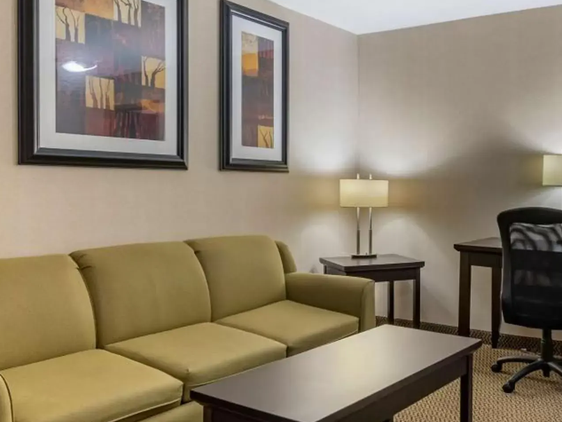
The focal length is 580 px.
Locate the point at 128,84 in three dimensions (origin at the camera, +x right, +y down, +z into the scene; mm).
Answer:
(-749, -670, 3315)

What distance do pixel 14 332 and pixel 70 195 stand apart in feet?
2.56

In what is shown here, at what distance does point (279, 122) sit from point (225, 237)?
988 millimetres

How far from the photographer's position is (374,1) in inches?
154

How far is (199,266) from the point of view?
3306 millimetres

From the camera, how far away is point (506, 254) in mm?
3072

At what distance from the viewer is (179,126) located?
354 cm

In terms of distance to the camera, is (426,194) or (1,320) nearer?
(1,320)

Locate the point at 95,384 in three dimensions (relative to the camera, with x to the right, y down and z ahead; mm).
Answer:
(-627, 622, 2302)

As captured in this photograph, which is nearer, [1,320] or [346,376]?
[346,376]

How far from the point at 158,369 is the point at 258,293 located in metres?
1.05

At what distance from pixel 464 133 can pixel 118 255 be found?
2.50m

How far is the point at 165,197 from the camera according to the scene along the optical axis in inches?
138

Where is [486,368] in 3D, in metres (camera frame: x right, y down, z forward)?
(1.30, 1.00, 3.44)

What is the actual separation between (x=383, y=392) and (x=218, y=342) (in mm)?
1130

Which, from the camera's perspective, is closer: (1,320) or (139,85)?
(1,320)

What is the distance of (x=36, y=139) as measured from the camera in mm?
2997

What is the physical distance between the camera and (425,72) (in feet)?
14.3

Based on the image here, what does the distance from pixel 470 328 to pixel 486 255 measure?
773 millimetres

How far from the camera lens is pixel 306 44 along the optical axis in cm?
435

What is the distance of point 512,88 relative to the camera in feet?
12.7

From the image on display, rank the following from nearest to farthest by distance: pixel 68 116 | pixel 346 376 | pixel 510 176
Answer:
pixel 346 376
pixel 68 116
pixel 510 176

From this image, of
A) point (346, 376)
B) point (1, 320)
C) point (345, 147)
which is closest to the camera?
point (346, 376)
